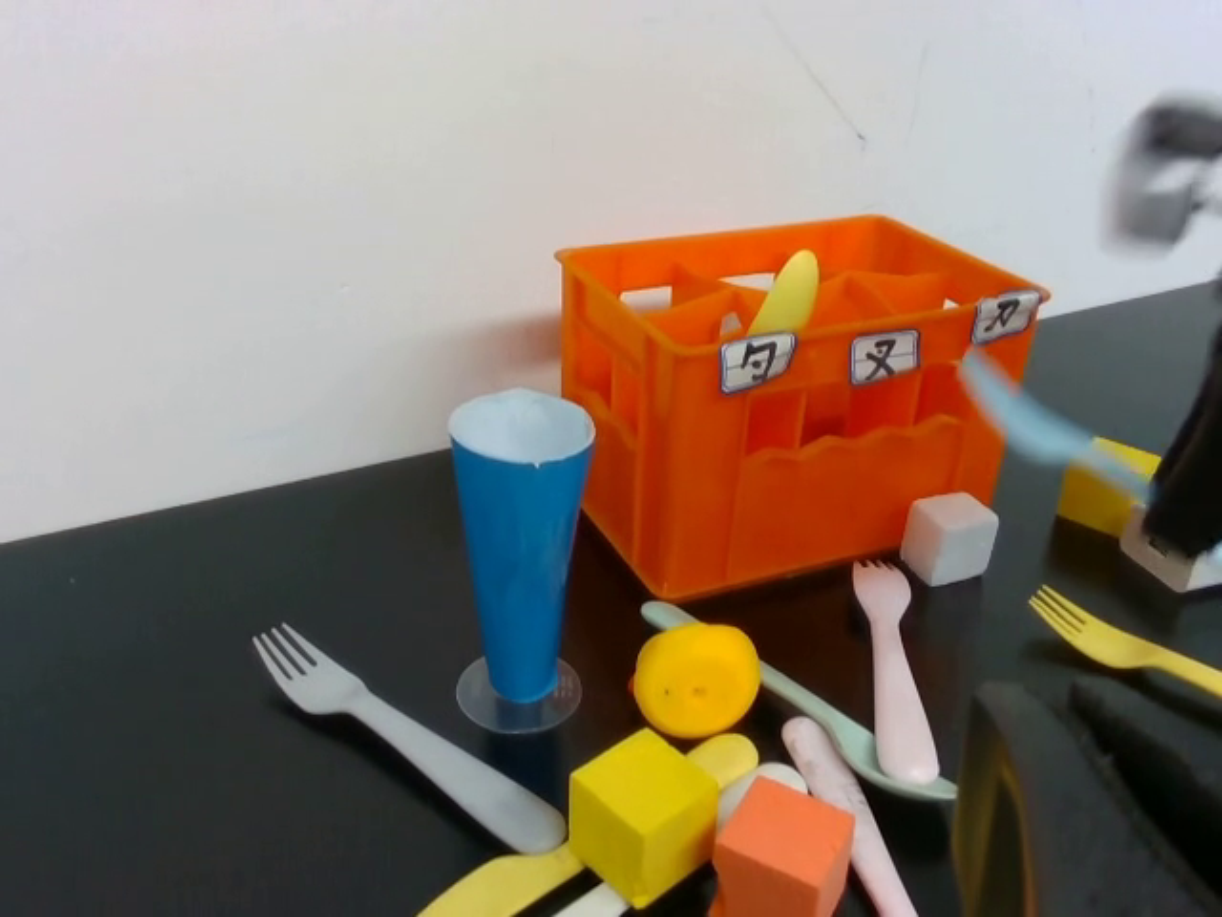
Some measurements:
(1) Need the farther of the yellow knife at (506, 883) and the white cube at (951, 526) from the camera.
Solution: white cube
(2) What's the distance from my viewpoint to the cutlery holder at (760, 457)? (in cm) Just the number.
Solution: 52.2
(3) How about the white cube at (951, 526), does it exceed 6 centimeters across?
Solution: no
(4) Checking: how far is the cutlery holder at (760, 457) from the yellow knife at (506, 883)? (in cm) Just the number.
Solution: 22.3
